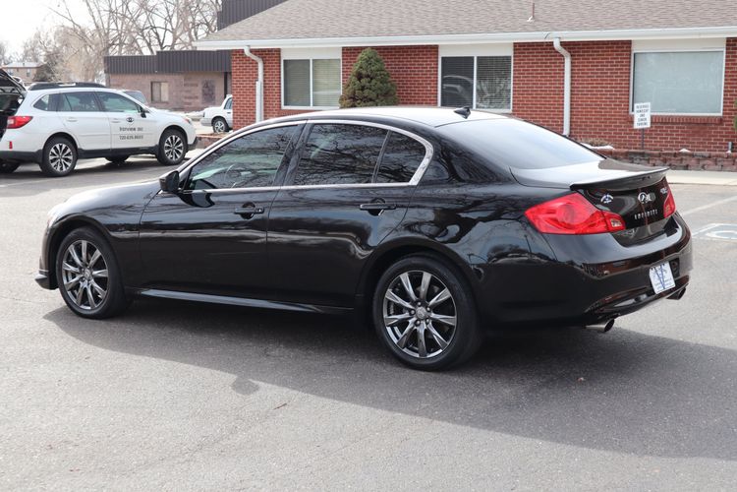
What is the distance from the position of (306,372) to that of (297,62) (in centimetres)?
2009

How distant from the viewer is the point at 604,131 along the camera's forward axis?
21.5 meters

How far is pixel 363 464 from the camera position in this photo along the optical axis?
456cm

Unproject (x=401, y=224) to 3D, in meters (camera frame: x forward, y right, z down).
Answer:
(5.98, 0.20, -0.13)

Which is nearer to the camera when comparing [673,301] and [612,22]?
[673,301]

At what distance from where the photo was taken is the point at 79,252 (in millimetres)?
7488

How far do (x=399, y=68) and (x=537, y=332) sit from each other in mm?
18716

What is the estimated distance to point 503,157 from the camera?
19.7ft

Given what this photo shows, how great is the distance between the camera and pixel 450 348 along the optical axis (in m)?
5.86

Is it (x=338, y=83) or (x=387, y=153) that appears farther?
(x=338, y=83)

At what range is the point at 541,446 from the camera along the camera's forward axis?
4.75 m

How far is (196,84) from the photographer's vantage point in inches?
2215

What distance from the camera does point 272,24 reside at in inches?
1025

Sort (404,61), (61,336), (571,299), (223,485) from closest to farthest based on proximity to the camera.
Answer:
(223,485)
(571,299)
(61,336)
(404,61)

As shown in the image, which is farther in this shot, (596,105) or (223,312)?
(596,105)

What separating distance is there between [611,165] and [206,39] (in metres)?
20.6

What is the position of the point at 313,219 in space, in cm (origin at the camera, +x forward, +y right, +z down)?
(632, -35, -17)

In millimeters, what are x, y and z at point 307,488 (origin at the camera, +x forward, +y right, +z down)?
(4297, -268, 1055)

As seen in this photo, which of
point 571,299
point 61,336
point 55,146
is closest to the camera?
point 571,299

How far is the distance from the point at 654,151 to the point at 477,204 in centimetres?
1516

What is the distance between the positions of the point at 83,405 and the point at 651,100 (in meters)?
17.8

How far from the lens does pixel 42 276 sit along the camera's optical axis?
7.66m

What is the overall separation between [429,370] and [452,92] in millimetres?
18101
